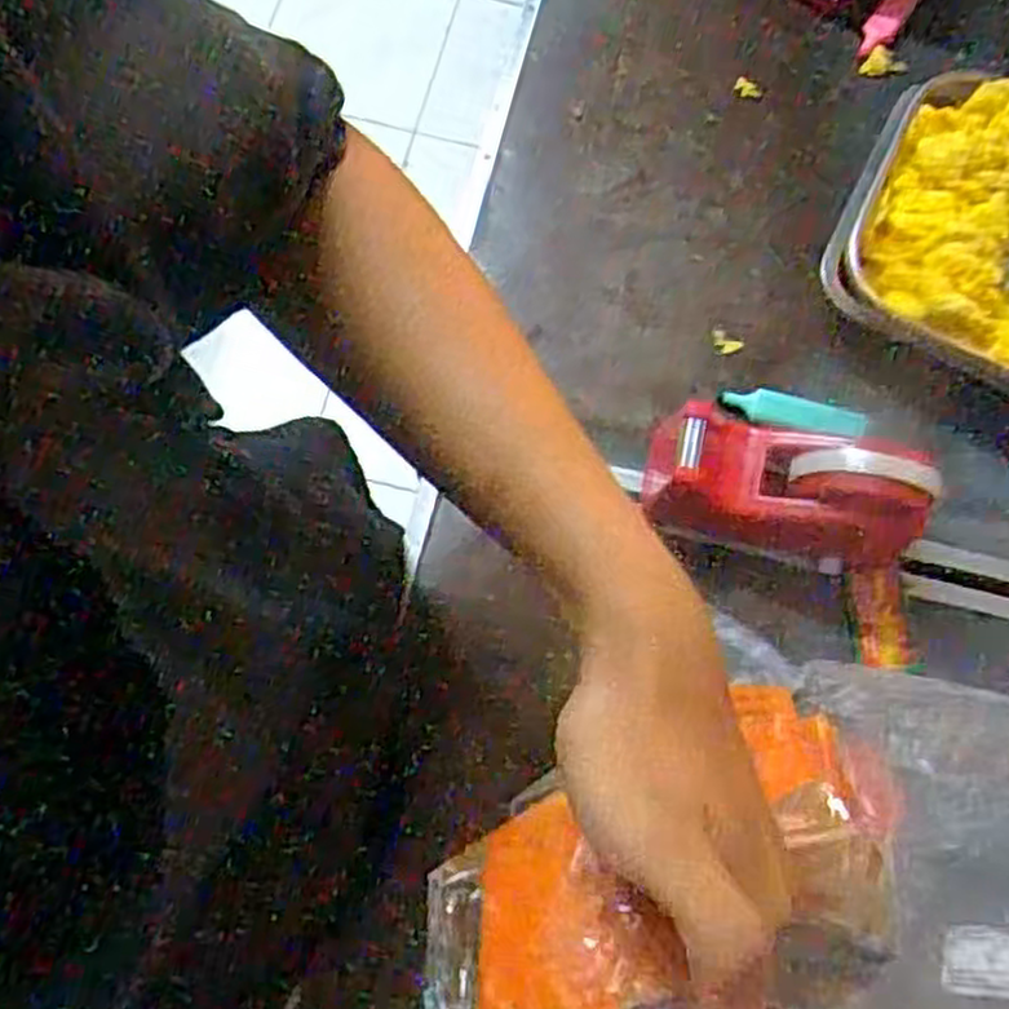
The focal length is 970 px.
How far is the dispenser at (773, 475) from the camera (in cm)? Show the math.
Opposite edges: (647, 449), (932, 513)
Actual size ≈ 17.7 cm
Size in the image = √((932 - 647)² + (513 - 449)²) = 292 px
Distance from the camera = focal length · actual size / size in the image = 970 · 17.7 / 292 = 58.8 cm
